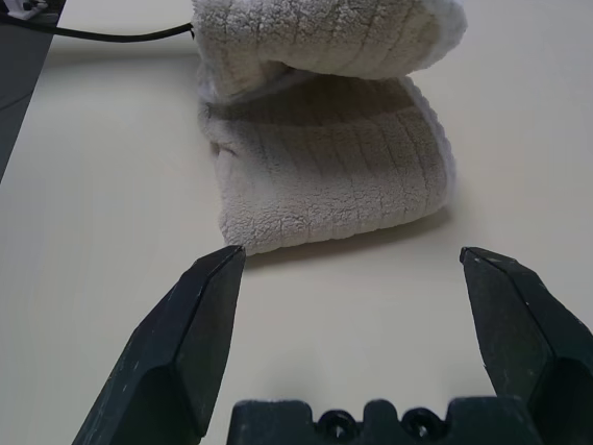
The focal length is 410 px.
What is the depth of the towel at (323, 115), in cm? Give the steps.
Actual size ≈ 15.3 cm
Edges: (200, 115), (435, 115)
Apparent size = 435 − 200 = 235 px
Depth = focal length × actual size ÷ apparent size = 410 × 15.3 ÷ 235 = 26.7 cm
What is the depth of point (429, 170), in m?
0.229
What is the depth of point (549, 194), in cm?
28.0
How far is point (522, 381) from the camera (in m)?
0.085
